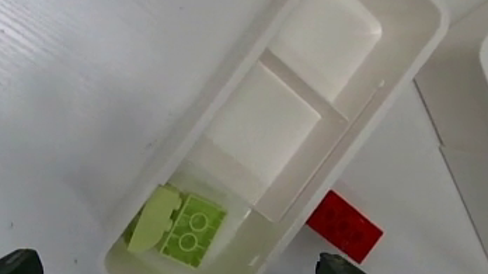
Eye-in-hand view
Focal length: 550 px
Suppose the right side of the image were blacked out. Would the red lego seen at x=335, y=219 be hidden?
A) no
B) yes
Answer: B)
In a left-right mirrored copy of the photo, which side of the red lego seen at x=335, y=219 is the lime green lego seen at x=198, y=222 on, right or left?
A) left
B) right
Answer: B)
